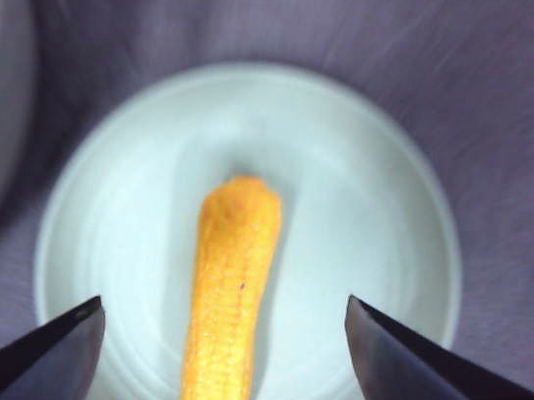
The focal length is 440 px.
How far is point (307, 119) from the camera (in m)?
0.22
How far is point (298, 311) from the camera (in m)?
0.23
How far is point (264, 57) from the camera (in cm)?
23.8
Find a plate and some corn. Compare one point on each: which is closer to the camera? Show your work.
Plate: pixel (369, 233), depth ≈ 23.2 cm
Corn: pixel (240, 215), depth ≈ 19.7 cm
Comparison: 19.7 < 23.2
Closer to the camera: corn
